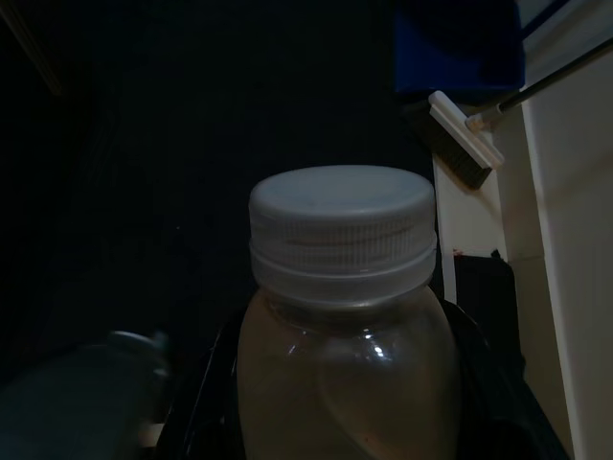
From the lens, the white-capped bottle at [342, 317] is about 6.2 centimeters away.
